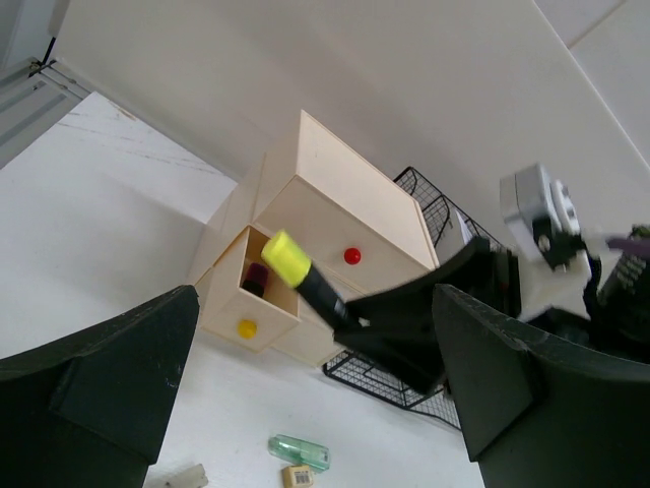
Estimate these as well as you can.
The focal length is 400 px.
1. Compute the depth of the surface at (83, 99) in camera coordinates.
24.7 inches
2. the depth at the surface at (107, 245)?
18.8 inches
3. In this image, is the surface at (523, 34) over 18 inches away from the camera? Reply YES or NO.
YES
